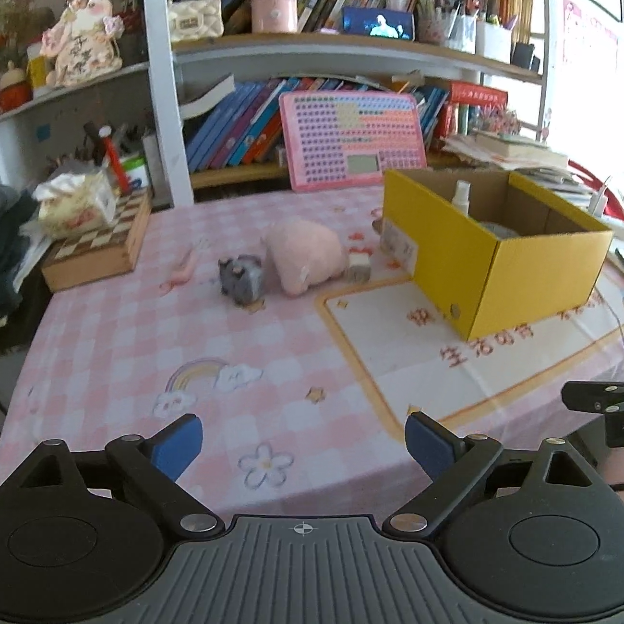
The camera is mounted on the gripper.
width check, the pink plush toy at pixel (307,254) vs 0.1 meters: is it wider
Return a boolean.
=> False
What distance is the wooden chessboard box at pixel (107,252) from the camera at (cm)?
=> Roughly 44.1 centimeters.
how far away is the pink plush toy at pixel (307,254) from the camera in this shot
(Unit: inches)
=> Roughly 14.7 inches.
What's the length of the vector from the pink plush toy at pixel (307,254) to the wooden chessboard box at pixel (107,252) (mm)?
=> Roughly 290 millimeters.
